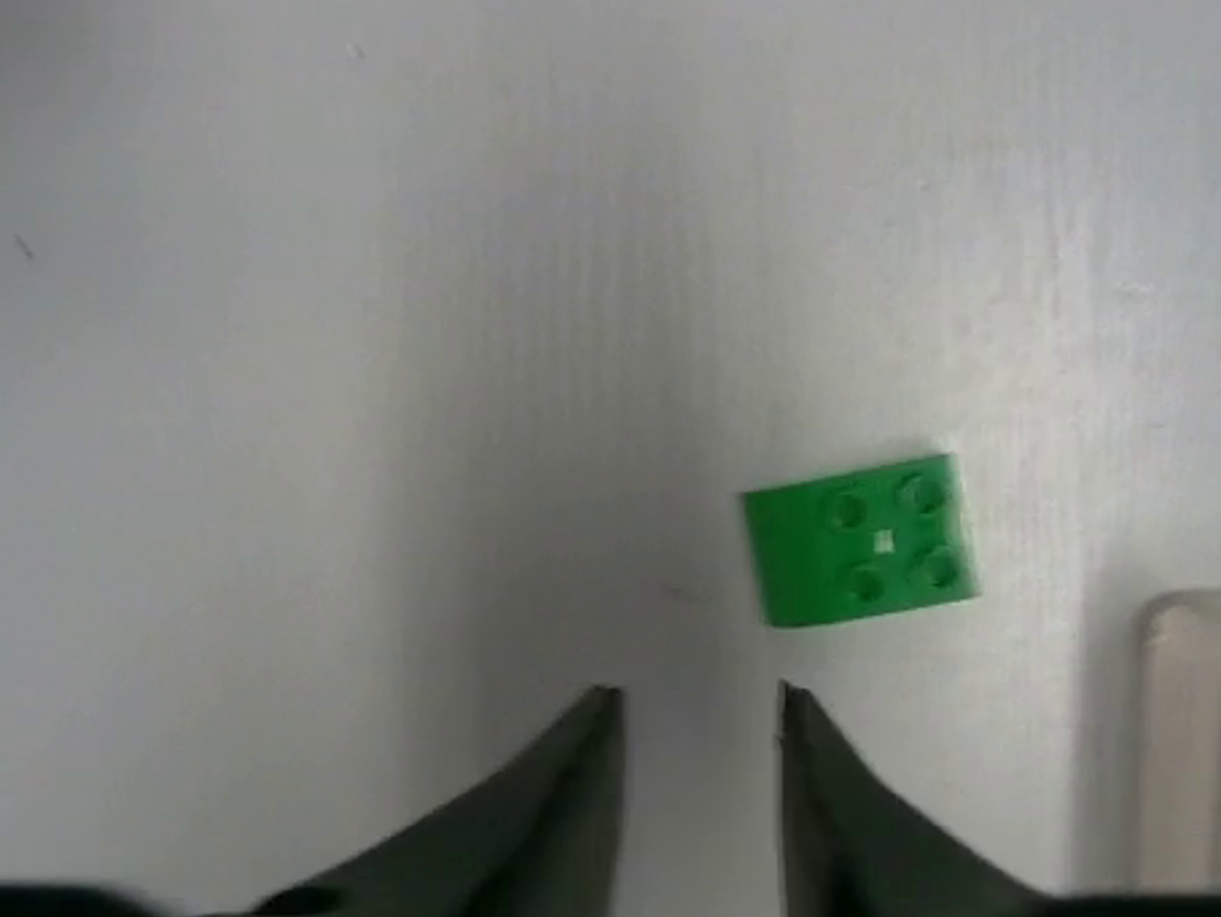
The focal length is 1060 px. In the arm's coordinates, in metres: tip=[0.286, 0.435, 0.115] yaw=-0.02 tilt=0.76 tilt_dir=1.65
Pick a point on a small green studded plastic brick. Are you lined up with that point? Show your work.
Small green studded plastic brick: pixel (861, 544)
Spot straight below the gripper: (760, 611)
Error right in the image: about 0.023 m
Error up in the image: about 0.017 m
Image right, in the arm's axes = (cos(yaw), sin(yaw)) = (cos(-0.02), sin(-0.02)) = (1.000, -0.020)
Image up, in the arm's axes = (-sin(yaw), cos(yaw)) = (0.020, 1.000)
Move = error right * image right + error up * image up = 0.023 * (1.000, -0.020) + 0.017 * (0.020, 1.000) = (0.023, 0.017) m
Target = tip + move = (0.286, 0.435) + (0.023, 0.017) = (0.309, 0.452) m
Length of the move = sqrt(0.023^2 + 0.017^2) = 0.029 m
Lined up (within 0.02 m)? 0.029 >= 0.02, so no
